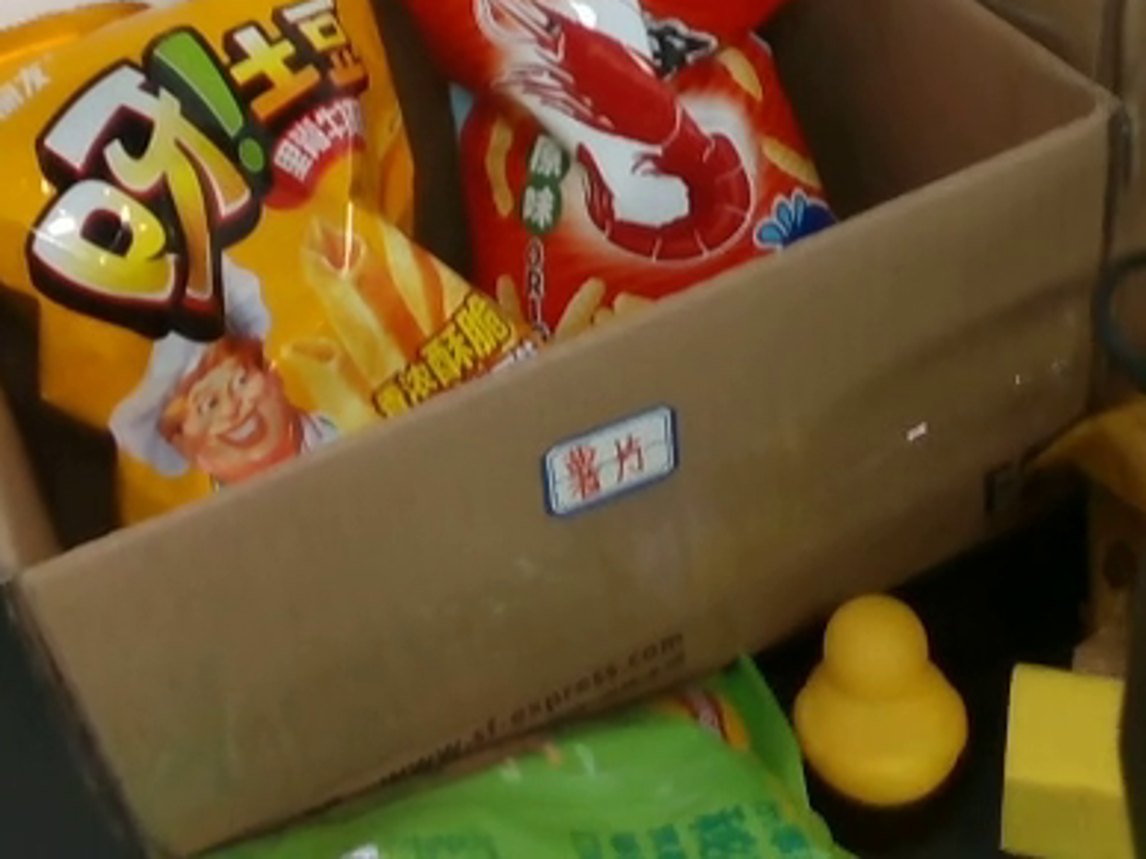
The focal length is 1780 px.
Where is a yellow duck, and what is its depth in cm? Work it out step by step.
Location: (878, 715)
Opposite edges: (802, 743), (938, 672)
Size in pixels = √((938 − 802)² + (743 − 672)²) = 153 px
Actual size ≈ 4.5 cm
Depth = focal length × actual size / size in pixels = 1780 × 4.5 / 153 = 52.4 cm
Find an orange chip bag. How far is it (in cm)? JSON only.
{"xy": [187, 175], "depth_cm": 51.6}
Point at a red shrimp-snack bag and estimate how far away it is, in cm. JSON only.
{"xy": [633, 154], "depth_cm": 55.6}
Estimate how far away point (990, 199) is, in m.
0.491
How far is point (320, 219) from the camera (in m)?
0.500
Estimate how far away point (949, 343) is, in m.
0.511
